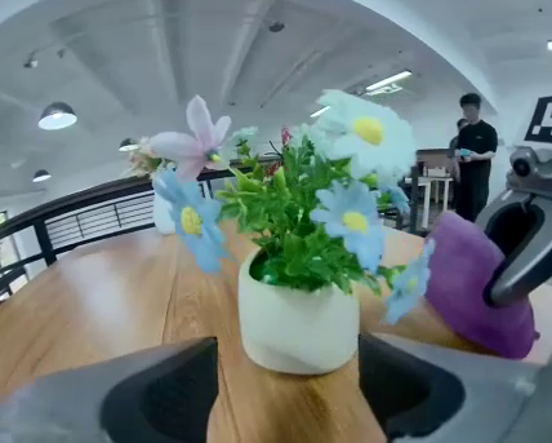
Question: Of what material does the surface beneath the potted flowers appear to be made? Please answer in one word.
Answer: Wood

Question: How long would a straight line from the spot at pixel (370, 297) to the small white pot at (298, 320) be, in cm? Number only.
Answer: 13.7

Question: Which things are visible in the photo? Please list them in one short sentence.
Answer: The photo shows artificial flowers in a pot, a table, a purple object, gripper parts, a railing, ceiling lamps and a person in dark clothing.

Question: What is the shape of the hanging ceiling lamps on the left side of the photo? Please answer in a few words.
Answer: Rounded, like domes

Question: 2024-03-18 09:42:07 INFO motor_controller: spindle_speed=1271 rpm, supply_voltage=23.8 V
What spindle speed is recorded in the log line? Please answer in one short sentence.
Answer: The recorded spindle speed is 1271 rpm.

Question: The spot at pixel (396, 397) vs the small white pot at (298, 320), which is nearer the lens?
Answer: spot at pixel (396, 397)

